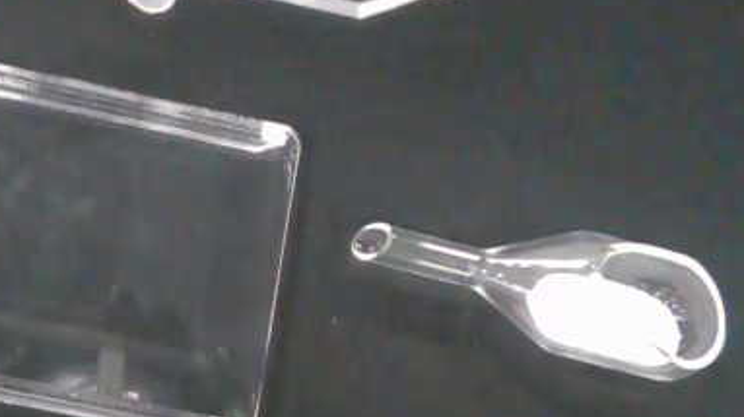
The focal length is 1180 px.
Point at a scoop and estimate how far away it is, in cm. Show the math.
Position in the image: (607, 301)
Endpoints: (354, 238), (726, 331)
Size in pixels = √((726 - 354)² + (331 - 238)²) = 383 px
Real size ≈ 10.6 cm
Distance from the camera = focal length · real size / size in pixels = 1180 · 10.6 / 383 = 32.7 cm
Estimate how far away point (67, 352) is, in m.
0.32
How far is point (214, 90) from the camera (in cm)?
35.1
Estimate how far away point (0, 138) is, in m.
0.34
